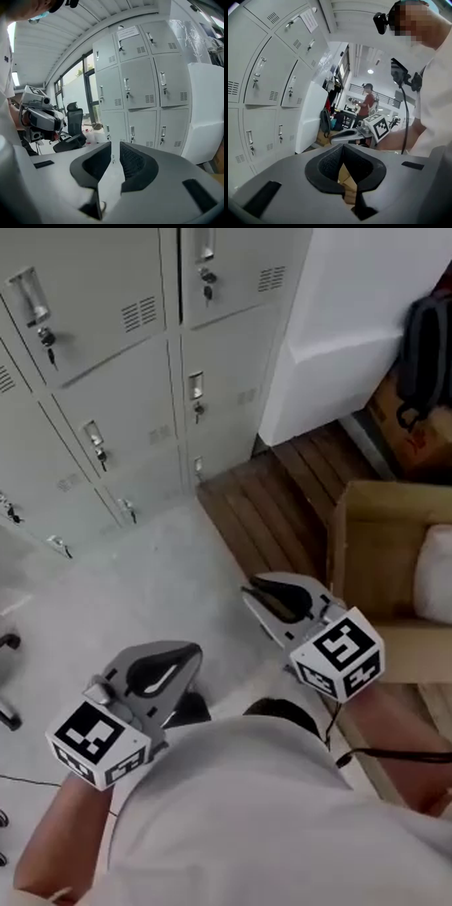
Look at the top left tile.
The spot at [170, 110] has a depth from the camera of 44 centimeters.
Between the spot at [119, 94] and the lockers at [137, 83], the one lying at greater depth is the spot at [119, 94].
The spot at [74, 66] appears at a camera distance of 190 centimeters.
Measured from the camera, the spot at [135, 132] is 63 centimeters away.
